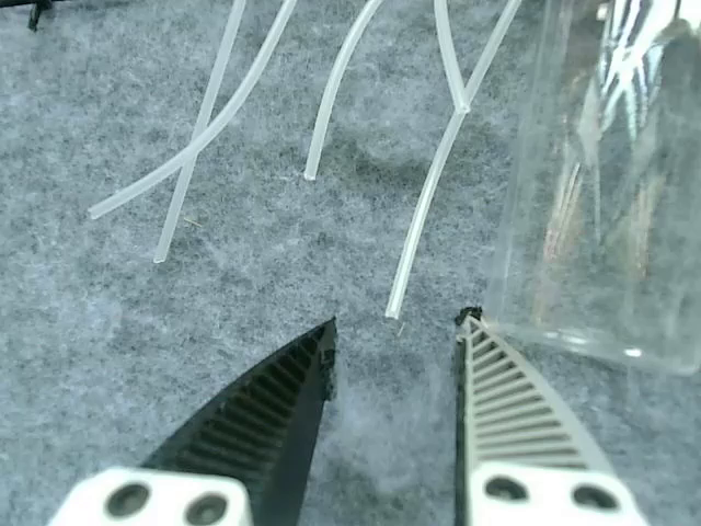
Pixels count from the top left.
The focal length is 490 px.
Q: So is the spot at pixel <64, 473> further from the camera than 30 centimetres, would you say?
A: No
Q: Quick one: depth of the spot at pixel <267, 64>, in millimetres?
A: 143 millimetres, roughly.
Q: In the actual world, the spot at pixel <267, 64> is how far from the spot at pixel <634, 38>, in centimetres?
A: I get 9.9 centimetres.
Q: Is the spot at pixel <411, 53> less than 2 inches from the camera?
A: No
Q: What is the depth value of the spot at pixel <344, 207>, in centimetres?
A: Maybe 13.8 centimetres.
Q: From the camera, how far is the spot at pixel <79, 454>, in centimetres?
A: 14.7 centimetres.
